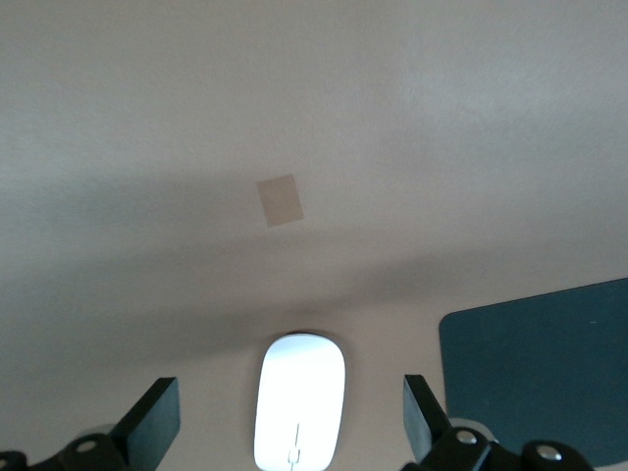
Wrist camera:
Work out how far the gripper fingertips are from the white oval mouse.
About 10.6 cm.
